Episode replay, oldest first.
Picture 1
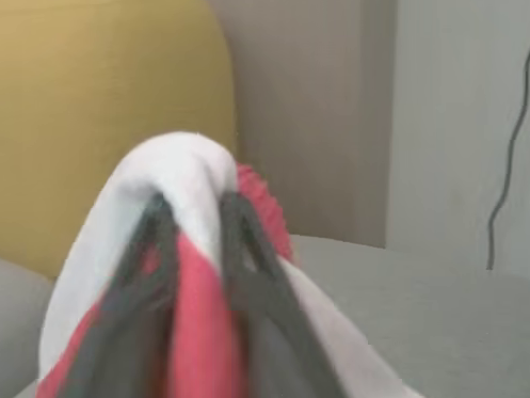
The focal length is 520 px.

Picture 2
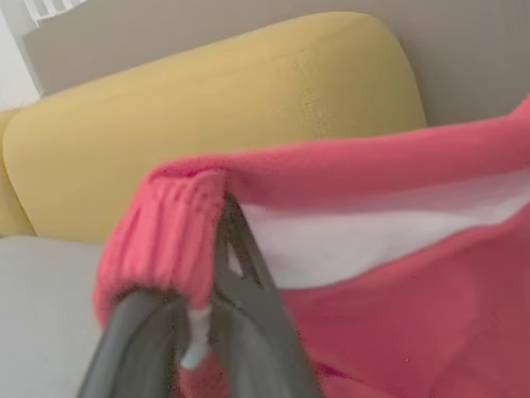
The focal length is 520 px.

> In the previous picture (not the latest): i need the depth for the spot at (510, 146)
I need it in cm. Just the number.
96.5
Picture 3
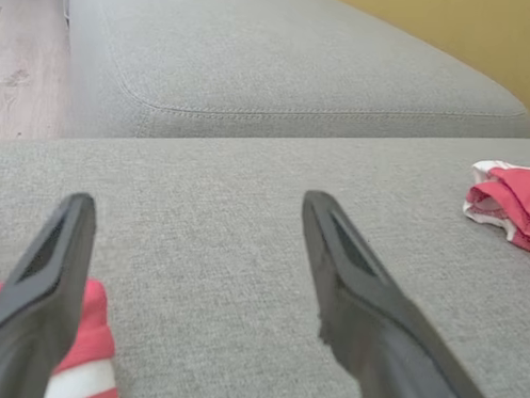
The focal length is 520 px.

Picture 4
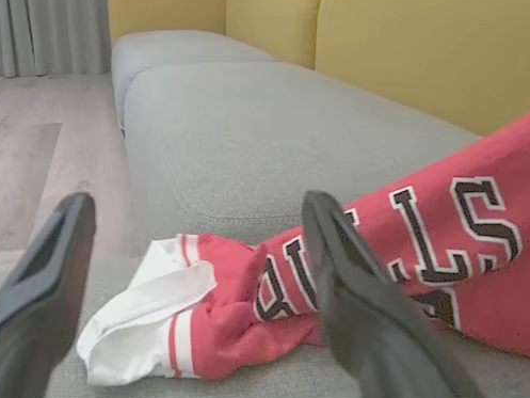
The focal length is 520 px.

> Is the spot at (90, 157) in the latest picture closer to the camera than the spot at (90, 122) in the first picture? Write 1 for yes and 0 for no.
0
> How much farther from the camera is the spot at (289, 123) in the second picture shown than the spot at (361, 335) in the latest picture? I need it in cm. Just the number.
65.8
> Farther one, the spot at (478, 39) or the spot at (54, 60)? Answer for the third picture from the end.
spot at (54, 60)
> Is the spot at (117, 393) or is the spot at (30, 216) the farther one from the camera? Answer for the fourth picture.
spot at (30, 216)
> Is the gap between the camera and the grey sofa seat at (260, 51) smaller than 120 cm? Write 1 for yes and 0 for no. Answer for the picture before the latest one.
1
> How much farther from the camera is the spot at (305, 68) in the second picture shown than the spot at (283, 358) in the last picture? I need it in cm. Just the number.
41.9
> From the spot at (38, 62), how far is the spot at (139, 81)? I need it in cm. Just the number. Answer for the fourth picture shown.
229.2
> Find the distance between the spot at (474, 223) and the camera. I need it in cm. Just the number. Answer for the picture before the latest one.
31.0
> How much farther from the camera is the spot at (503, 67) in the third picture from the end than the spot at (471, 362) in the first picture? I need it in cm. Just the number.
40.9
